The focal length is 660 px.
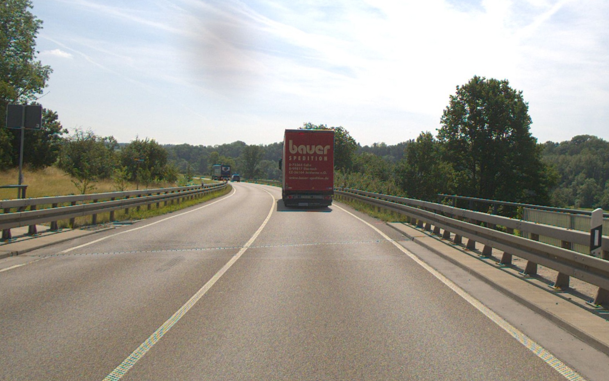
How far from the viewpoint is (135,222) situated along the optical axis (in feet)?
73.3

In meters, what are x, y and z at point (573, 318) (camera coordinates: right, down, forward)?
(2.93, 1.33, 7.07)

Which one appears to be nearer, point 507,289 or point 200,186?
point 507,289

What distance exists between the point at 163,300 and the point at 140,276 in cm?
223

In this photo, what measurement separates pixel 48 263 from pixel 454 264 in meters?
7.46

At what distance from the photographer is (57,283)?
387 inches

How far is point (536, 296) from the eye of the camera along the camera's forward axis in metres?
8.40

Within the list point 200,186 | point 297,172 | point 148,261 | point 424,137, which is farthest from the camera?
point 424,137

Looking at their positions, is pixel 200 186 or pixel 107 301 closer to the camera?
pixel 107 301

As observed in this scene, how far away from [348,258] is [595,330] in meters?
6.89

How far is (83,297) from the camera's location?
8.82 metres

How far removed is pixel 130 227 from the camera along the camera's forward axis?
21.0 metres

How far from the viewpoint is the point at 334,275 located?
10.9 m

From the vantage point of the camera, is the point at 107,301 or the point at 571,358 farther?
the point at 107,301

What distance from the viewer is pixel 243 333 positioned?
674 centimetres

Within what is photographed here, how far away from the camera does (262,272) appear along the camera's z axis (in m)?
11.0

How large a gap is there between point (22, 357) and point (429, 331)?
3.80m

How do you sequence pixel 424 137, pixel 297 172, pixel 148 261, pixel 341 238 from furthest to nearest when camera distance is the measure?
1. pixel 424 137
2. pixel 297 172
3. pixel 341 238
4. pixel 148 261

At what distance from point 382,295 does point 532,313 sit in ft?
6.72

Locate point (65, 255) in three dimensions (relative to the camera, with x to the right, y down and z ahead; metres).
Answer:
(-4.80, 1.25, 13.62)

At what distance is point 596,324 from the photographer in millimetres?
6781

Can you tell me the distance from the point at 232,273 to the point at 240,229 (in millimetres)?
9207

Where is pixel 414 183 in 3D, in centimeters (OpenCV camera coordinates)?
(1278, -80, 7646)
